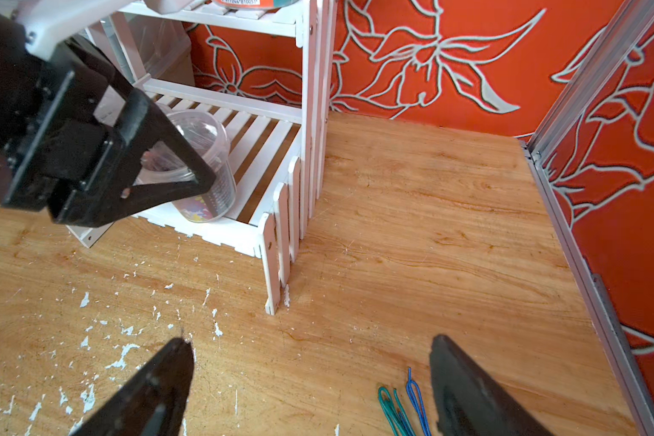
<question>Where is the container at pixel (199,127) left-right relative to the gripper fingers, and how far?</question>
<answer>I'd say 8.8cm to the left.</answer>
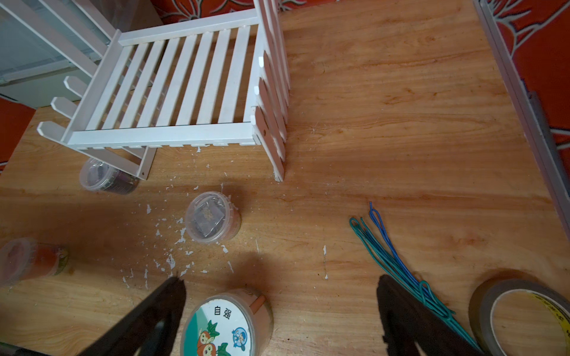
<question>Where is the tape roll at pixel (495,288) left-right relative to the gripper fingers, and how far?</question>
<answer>I'd say 24.9cm to the right.</answer>
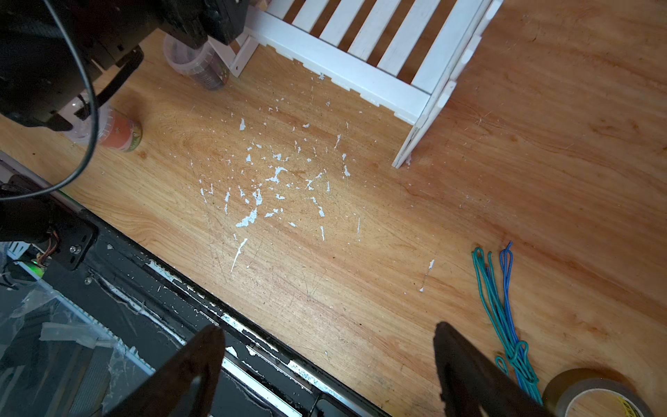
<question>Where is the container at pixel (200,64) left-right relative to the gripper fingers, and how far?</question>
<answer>I'd say 17.7cm to the left.</answer>
